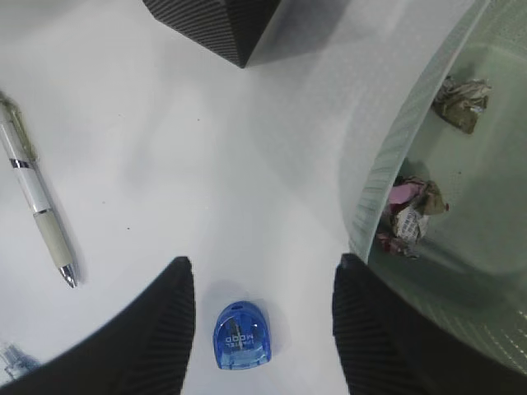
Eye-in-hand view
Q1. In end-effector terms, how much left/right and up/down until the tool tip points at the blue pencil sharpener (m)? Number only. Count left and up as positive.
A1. (0.011, -0.128)

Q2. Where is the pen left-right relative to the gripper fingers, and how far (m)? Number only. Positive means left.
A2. 0.156

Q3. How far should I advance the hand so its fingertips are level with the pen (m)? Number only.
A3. 0.159

